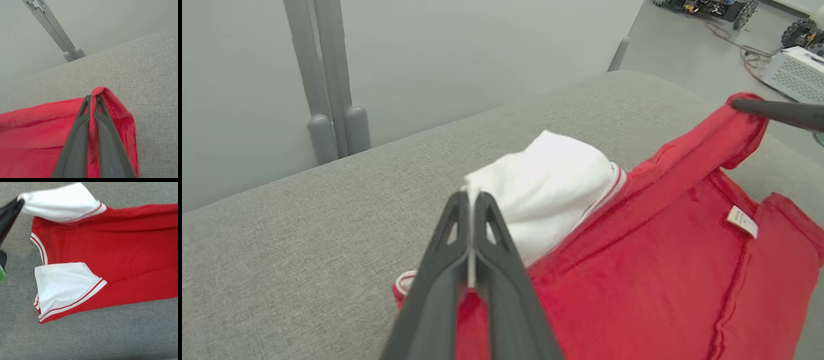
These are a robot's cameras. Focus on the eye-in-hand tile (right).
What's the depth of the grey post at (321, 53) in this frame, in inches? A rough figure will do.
20 inches
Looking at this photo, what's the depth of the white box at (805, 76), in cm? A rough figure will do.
168 centimeters
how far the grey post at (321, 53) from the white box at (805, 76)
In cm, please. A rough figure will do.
208 centimeters
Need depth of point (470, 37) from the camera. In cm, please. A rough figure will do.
71 centimeters
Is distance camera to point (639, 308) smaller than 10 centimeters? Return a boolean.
False
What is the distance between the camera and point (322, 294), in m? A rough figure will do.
0.23 meters
